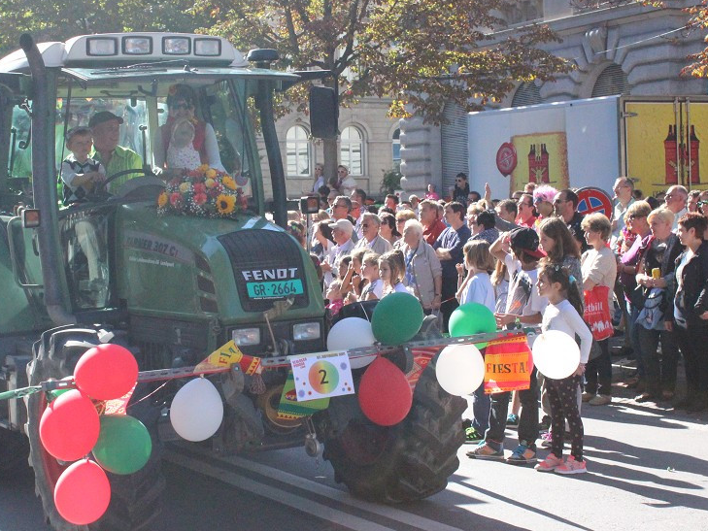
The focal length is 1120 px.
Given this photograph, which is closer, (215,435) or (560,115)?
(215,435)

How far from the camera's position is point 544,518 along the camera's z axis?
6791 millimetres

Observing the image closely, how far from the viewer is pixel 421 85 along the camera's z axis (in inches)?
803

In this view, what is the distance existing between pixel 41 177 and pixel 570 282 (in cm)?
369

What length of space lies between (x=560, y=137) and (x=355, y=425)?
31.1ft

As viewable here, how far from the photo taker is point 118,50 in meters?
6.84

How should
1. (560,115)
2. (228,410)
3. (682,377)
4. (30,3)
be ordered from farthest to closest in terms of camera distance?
(30,3)
(560,115)
(682,377)
(228,410)

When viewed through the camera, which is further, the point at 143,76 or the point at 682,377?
the point at 682,377

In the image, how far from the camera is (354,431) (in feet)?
22.6

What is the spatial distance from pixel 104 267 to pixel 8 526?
5.60ft

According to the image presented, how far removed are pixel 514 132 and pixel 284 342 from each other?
1062 cm

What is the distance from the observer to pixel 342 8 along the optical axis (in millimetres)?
20695

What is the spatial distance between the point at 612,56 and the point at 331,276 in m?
13.8

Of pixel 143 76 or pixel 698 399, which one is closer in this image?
pixel 143 76

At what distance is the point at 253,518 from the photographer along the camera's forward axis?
690 centimetres

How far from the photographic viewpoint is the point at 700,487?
299 inches

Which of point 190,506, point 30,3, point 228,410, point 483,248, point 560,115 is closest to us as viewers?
point 228,410

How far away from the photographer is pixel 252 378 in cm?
608

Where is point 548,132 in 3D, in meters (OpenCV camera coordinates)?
(2.69, -1.84, 15.65)

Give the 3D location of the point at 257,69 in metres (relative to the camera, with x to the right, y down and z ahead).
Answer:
(-0.62, -1.27, 7.24)

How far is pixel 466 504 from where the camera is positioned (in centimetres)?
710

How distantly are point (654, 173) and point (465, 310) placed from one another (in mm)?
8818

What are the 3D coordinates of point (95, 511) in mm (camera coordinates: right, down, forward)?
(-1241, 1180, 5302)
